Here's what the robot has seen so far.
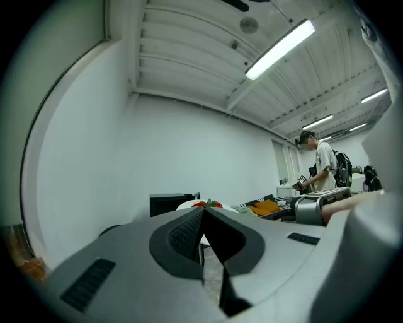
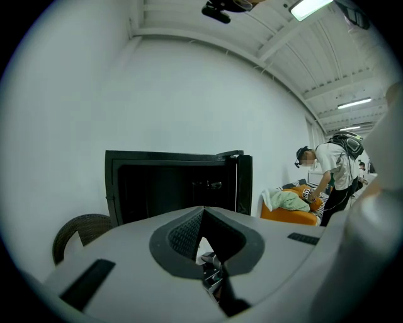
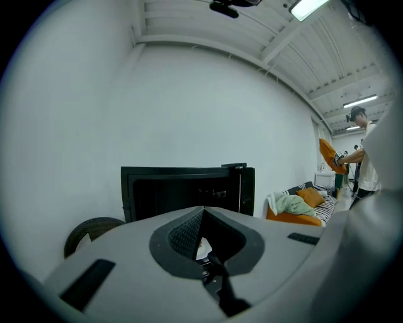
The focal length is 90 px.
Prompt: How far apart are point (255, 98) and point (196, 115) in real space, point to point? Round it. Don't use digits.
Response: eighty-nine centimetres

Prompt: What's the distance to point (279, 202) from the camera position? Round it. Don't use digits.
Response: eighty-five centimetres

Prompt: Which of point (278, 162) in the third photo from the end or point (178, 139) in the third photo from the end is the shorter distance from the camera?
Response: point (178, 139) in the third photo from the end

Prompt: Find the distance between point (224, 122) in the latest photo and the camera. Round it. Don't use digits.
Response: ninety centimetres

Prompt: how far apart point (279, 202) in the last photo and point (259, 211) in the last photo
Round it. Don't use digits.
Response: twenty-eight centimetres

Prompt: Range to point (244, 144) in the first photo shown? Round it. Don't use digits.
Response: two hundred eighteen centimetres

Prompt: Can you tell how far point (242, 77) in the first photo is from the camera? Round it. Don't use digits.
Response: one hundred thirty-two centimetres

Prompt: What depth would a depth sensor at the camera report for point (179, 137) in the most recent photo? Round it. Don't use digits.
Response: seventy-nine centimetres

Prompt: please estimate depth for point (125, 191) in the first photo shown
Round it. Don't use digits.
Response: one hundred three centimetres

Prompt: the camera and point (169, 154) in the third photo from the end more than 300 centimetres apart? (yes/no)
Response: no

